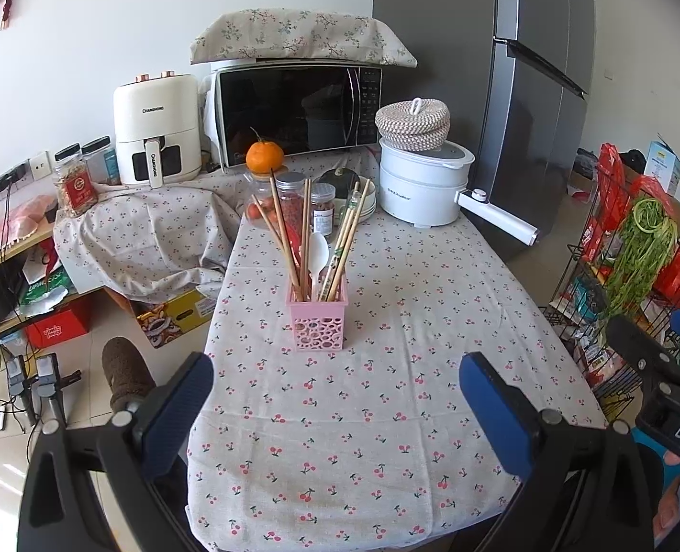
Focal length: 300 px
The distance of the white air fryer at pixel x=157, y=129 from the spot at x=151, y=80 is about 131 millimeters.
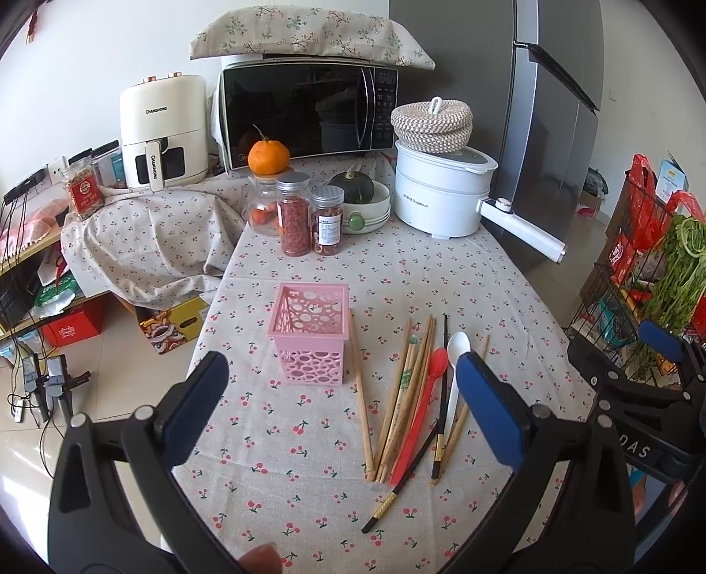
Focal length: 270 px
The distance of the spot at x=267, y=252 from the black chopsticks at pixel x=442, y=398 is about 397 millimeters.
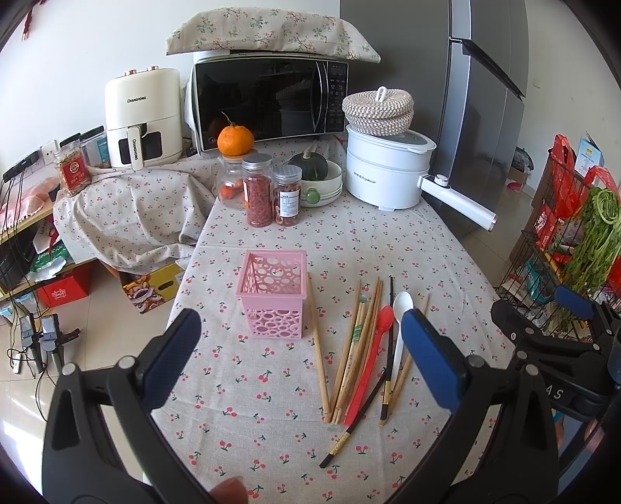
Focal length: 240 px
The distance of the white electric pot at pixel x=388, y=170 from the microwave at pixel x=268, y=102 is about 363 millimeters.
